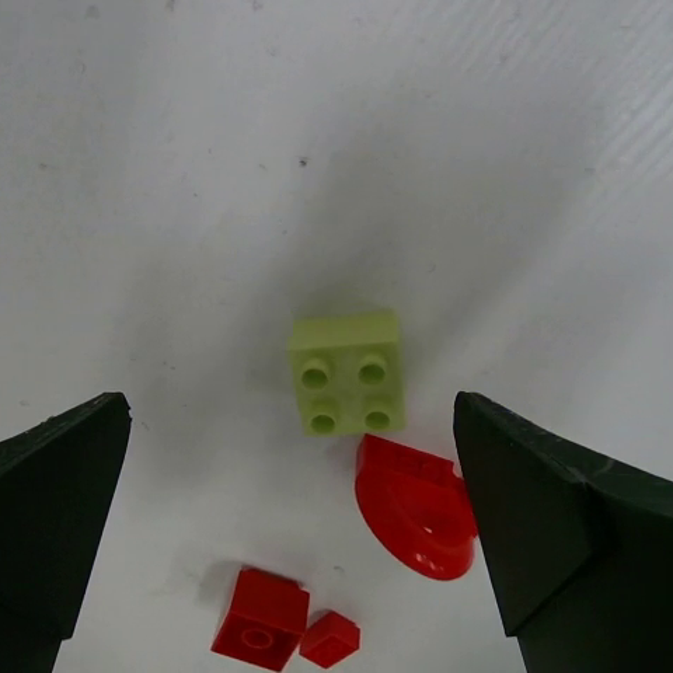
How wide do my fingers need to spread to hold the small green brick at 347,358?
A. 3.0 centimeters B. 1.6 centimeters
A
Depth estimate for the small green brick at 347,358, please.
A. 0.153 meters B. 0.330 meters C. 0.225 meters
A
